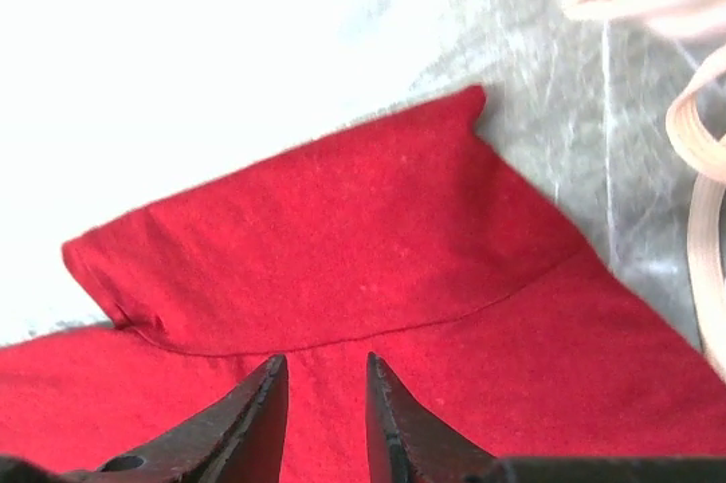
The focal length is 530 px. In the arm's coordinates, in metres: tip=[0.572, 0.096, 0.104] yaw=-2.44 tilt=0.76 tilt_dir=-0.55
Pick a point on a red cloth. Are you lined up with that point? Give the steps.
Red cloth: at (388, 238)
Going straight down, the gripper lands at: (387, 317)
Error right in the image ≈ 0.000 m
Error up in the image ≈ 0.034 m
Image right, in the arm's axes = (cos(yaw), sin(yaw)) = (cos(-2.44), sin(-2.44)) = (-0.764, -0.645)
Image up, in the arm's axes = (-sin(yaw), cos(yaw)) = (0.645, -0.764)
Move = error right × image right + error up × image up = 0.000 × (-0.764, -0.645) + 0.034 × (0.645, -0.764) = (0.022, -0.026) m
Target = tip + move = (0.572, 0.096) + (0.022, -0.026) = (0.594, 0.070) m
Length of the move = √(0.022² + (-0.026)²) = 0.034 m
Lined up (within 0.02 m)? 0.034 ≥ 0.02, so no
